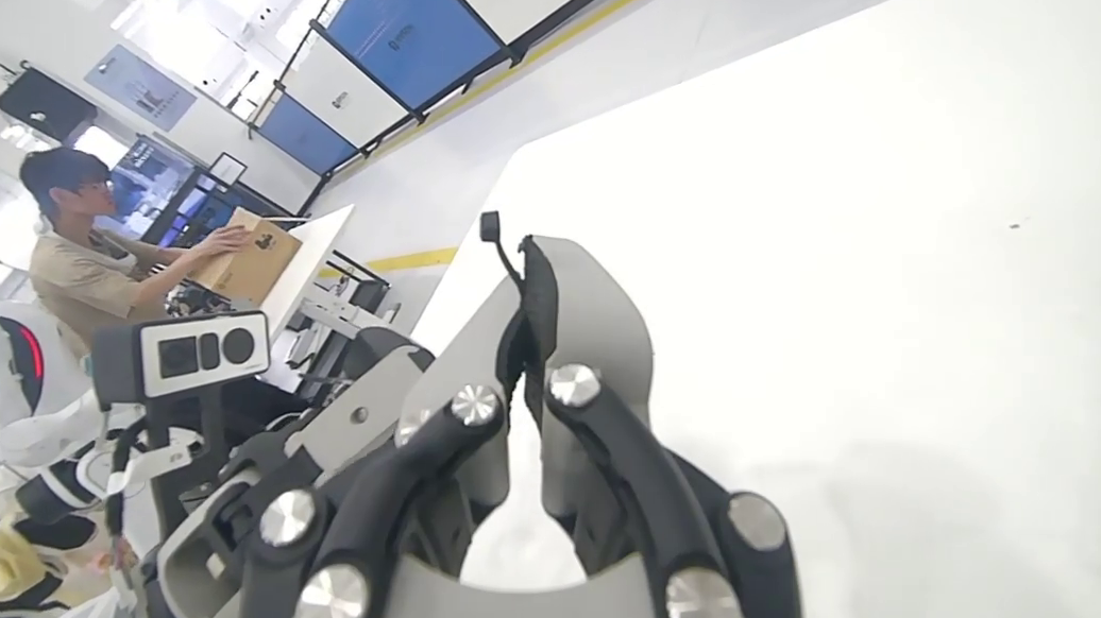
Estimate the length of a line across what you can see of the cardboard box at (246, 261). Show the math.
True span ~ 28.9 cm
Endpoints: (223, 297), (271, 223)
Span in the image = sqrt((271 - 223)**2 + (297 - 223)**2) = 88 px
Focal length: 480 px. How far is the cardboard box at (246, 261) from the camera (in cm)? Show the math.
Depth = focal length * true span / span in the image = 480 * 28.9 / 88 = 157.6 cm
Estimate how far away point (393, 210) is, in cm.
310.0
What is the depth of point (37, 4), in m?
3.602
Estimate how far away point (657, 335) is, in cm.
35.2
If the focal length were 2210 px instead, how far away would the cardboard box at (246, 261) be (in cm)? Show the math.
Depth = focal length * true span / span in the image = 2210 * 28.9 / 88 = 725.8 cm
